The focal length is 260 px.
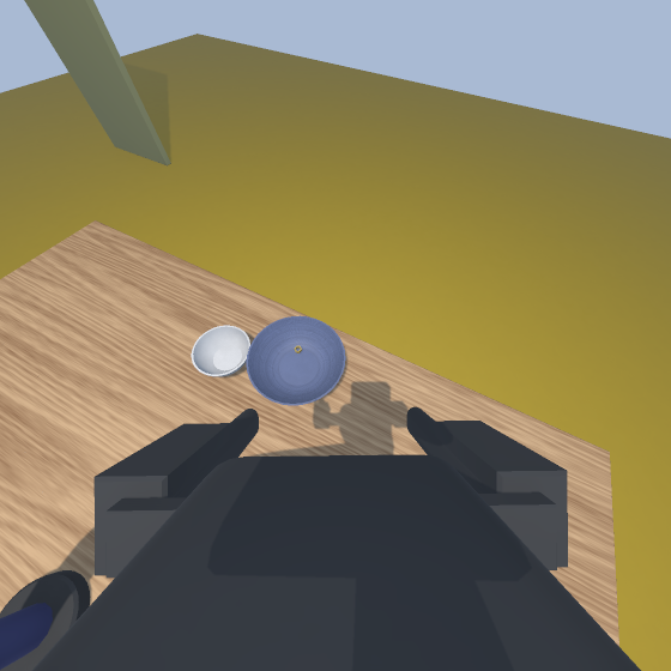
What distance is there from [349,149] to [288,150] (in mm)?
568

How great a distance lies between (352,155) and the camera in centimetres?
234.3

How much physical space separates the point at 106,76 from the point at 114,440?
261.1cm

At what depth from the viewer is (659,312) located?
154.0 cm

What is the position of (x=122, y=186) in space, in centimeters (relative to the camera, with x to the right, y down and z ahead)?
(-163.7, -114.8, 196.5)

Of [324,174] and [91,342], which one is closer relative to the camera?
[91,342]

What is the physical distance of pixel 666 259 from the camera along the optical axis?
1785mm

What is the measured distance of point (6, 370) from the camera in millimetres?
454

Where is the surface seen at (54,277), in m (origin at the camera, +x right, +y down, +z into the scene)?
(-0.620, -0.128, 0.564)

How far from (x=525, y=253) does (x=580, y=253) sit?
0.402m

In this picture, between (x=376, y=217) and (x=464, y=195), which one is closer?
(x=376, y=217)

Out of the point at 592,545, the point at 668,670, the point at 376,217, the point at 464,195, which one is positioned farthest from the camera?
the point at 464,195

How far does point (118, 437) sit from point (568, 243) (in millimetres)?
2598

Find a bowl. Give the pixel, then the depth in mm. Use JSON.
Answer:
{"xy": [292, 368], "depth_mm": 473}

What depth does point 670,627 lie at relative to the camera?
33.52 inches

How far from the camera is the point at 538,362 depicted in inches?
52.55

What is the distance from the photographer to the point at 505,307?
1512 millimetres

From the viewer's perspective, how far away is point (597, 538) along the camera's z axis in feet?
1.196
